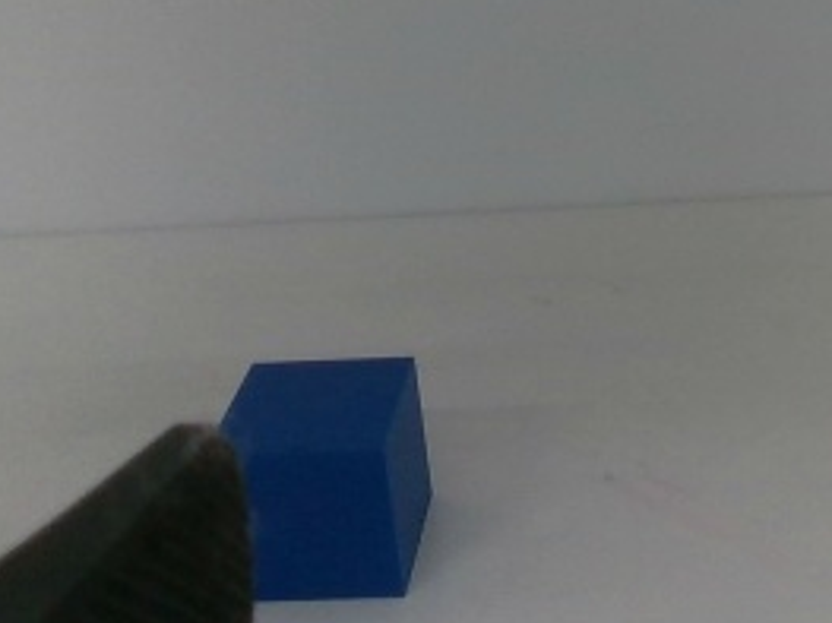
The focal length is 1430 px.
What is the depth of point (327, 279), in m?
0.62
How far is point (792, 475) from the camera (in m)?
0.46
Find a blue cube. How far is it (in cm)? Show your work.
Position in the image: (330, 475)
Opposite edges: (320, 362), (337, 598)
Size in the image = sqrt((337 - 320)**2 + (598 - 362)**2) = 237 px
True size ~ 6.8 cm
Depth = focal length * true size / size in the image = 1430 * 6.8 / 237 = 41.0 cm
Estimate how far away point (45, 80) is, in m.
0.67
